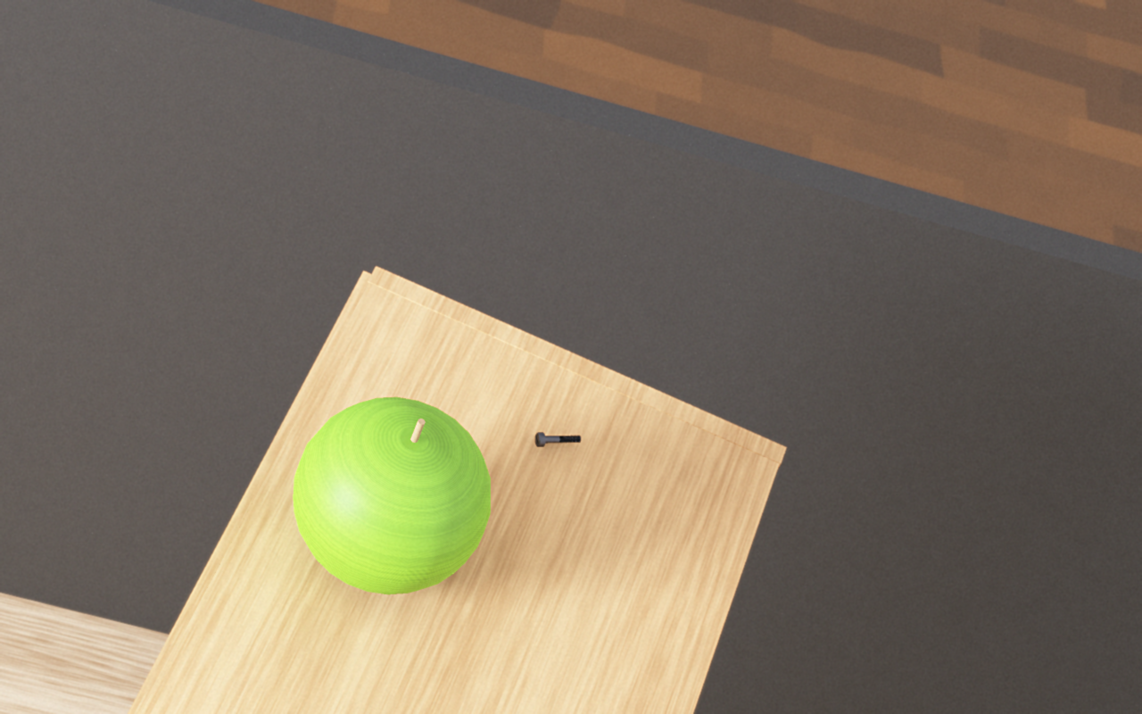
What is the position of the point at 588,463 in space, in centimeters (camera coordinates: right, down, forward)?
(0.7, 4.1, 105.4)

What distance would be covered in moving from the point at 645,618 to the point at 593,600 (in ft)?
0.066

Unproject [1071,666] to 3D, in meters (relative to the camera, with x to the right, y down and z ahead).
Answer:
(0.290, 0.179, 1.603)

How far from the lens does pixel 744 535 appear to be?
1.053 meters

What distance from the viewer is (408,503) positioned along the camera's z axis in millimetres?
942

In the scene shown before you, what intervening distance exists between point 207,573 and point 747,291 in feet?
1.620

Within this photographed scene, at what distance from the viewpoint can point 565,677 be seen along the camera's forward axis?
0.986 meters

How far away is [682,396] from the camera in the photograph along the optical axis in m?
1.464

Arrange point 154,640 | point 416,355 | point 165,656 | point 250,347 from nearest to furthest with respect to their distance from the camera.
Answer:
point 165,656 < point 416,355 < point 250,347 < point 154,640

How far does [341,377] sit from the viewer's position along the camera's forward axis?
3.433ft

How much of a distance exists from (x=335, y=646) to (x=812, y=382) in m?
0.530

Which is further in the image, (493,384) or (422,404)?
(493,384)

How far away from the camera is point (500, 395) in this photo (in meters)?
1.063

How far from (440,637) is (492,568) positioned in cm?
3.9

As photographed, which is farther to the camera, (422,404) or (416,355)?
(416,355)

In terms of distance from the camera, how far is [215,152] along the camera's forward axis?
1364 millimetres

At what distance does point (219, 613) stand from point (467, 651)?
0.291 ft

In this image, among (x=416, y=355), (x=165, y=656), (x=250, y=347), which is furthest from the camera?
(x=250, y=347)

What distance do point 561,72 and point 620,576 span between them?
7.229 ft

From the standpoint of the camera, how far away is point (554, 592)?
39.74 inches

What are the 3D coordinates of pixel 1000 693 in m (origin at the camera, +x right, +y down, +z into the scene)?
(0.253, 0.198, 1.629)

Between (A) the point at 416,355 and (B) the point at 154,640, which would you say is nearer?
(A) the point at 416,355

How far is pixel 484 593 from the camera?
100.0 cm
